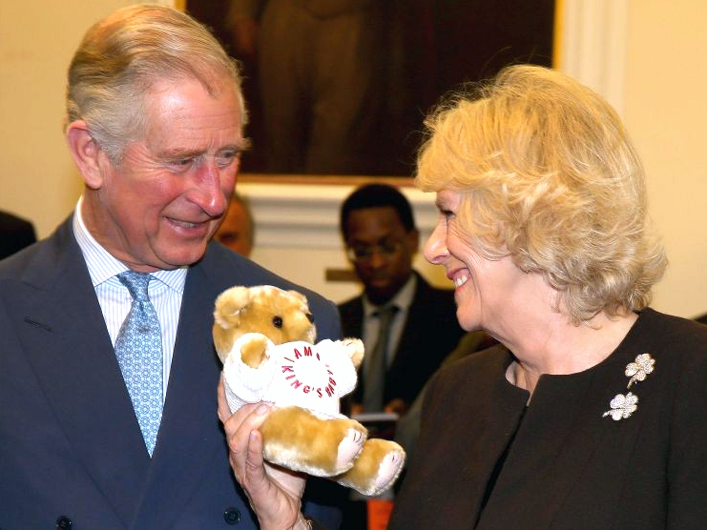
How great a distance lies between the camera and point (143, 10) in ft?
8.48

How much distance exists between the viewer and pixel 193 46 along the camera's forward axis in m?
2.55

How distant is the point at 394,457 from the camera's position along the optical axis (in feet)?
7.30

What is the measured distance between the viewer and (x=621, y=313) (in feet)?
7.82

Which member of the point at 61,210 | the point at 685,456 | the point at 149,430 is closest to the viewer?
the point at 685,456

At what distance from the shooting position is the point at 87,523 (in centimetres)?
233

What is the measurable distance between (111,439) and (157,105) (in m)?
0.74

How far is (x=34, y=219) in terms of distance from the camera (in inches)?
242

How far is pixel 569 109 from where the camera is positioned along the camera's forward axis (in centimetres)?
237

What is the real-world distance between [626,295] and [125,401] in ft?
3.61

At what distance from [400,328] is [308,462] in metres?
2.62

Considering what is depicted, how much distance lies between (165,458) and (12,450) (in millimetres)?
317

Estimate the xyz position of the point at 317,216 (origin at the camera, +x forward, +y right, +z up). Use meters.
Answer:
(5.78, -0.18, 0.25)

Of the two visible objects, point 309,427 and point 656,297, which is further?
point 656,297

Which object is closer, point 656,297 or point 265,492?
point 265,492

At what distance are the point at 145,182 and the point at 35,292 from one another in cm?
36

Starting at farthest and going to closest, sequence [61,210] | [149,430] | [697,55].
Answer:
1. [61,210]
2. [697,55]
3. [149,430]

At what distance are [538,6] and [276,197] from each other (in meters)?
1.61

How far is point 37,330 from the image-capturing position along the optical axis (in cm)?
253

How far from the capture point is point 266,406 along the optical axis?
7.17 ft

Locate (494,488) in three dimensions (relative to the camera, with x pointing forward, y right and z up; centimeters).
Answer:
(237, 30, -47)

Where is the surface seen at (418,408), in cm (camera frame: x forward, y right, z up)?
(393, 23, -50)

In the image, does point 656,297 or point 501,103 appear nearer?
point 501,103
